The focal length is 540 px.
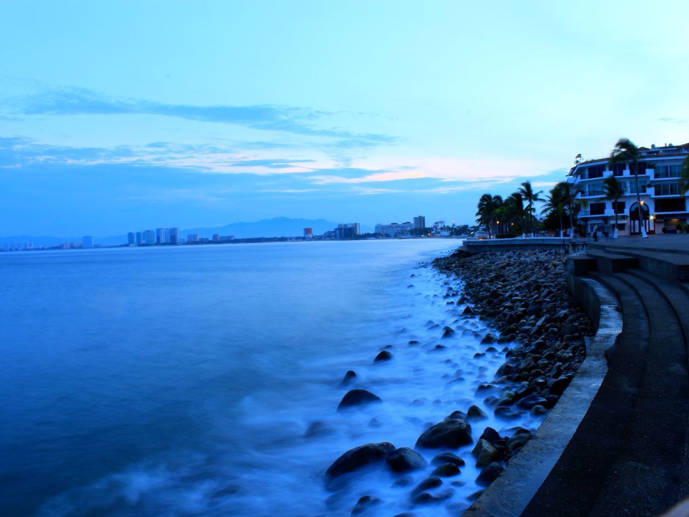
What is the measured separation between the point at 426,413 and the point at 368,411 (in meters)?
1.09

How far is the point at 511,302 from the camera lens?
721 inches

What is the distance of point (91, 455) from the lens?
863 centimetres

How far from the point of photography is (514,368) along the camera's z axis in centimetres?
979

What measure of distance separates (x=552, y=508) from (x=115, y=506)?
5850mm

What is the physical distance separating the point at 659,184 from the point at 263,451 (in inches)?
2525

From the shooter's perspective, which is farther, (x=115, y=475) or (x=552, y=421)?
(x=115, y=475)

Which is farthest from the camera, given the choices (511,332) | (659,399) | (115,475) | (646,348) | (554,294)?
(554,294)

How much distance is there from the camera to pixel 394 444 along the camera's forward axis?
785 centimetres

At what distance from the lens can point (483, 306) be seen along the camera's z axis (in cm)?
1969

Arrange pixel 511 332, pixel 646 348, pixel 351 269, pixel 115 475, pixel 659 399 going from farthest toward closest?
pixel 351 269
pixel 511 332
pixel 115 475
pixel 646 348
pixel 659 399

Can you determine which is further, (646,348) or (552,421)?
(646,348)

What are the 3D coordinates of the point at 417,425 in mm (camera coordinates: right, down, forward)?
(1168, 2674, 8664)

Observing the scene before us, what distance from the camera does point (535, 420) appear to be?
7144mm

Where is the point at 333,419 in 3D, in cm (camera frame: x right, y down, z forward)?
(-19, 285, 957)

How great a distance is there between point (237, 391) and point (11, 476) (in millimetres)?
4897

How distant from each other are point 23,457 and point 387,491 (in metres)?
6.16

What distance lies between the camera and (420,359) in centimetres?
1335

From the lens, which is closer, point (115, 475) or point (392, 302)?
point (115, 475)

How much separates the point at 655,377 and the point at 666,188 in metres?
64.3

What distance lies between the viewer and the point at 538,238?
53.1 metres

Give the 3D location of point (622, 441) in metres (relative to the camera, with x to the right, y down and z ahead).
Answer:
(2.14, 1.41, 4.15)

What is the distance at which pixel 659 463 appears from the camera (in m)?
3.73
